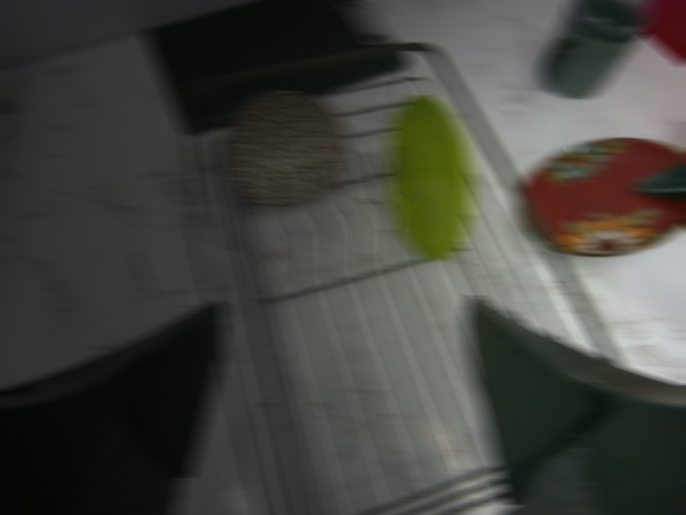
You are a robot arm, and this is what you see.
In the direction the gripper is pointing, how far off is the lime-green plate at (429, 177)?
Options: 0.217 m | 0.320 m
0.217 m
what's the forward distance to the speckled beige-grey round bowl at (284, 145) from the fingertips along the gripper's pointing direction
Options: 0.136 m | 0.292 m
0.292 m
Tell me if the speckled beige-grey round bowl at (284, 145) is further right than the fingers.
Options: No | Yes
No
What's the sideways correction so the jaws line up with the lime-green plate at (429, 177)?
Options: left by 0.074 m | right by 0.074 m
right by 0.074 m
